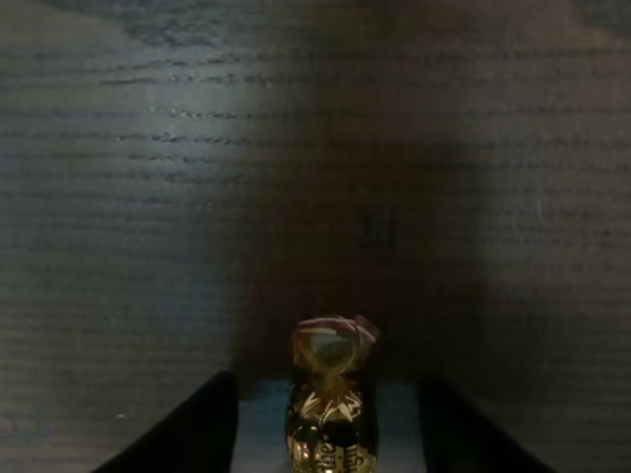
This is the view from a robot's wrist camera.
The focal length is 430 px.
**What distance separates the point at (x=99, y=296) from the camera?
Options: 17.9 cm | 9.8 cm | 32.5 cm**
9.8 cm

**What distance is the gold-wrapped candy seen at (x=334, y=393) from the camera at?
Options: 4.0 cm | 1.9 cm | 8.6 cm**
8.6 cm

**camera to the point at (x=161, y=417) distance pls
Options: 5.2 cm | 10.5 cm**
10.5 cm

**What's the depth to the point at (x=257, y=97)?
Options: 2.6 cm | 4.7 cm | 8.5 cm**
8.5 cm

**What depth would a depth sensor at the camera report for the point at (x=580, y=129)?
Options: 5.3 cm | 2.1 cm | 3.4 cm | 8.3 cm**
8.3 cm

**For this image, determine the depth of the point at (x=238, y=230).
Options: 9.2 cm | 17.5 cm**
9.2 cm

**In three-dimensional space, how far apart are the point at (x=238, y=230) and the gold-wrapped candy seen at (x=334, y=393)?
Options: 2.7 cm | 3.9 cm**
3.9 cm

